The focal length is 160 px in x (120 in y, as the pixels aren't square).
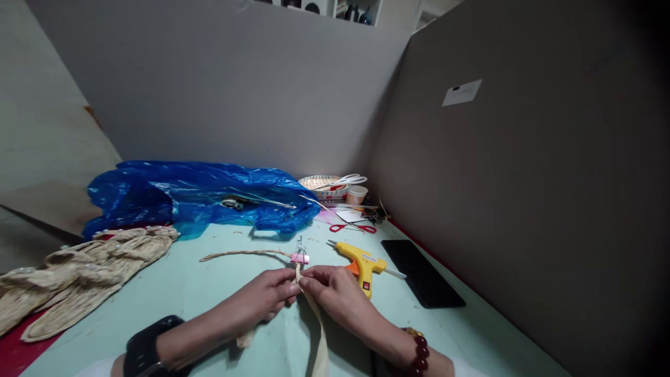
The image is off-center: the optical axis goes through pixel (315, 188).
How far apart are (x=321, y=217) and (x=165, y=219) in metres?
0.393

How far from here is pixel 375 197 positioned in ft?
1.861

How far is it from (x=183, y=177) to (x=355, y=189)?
1.639 feet

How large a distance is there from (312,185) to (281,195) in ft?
0.428

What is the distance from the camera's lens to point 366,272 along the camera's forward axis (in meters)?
0.285

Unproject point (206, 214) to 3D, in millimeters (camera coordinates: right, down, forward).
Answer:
(-263, 83, 393)

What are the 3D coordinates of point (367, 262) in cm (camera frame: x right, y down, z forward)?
(9.7, 18.4, 30.4)

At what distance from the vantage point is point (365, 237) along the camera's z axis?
15.92 inches

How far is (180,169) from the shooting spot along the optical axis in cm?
40.8

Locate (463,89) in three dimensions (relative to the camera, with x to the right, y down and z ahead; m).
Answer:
(0.269, -0.240, 0.295)

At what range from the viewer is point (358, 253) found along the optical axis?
0.329m

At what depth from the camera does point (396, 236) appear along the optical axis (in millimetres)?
414

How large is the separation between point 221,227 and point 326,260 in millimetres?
272

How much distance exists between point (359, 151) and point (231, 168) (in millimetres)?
443

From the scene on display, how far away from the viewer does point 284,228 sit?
0.352 metres

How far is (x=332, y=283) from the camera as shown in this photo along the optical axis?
0.220 metres

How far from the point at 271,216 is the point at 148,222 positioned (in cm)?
30.9

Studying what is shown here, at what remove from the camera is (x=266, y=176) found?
17.07 inches

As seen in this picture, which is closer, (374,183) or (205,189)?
(205,189)
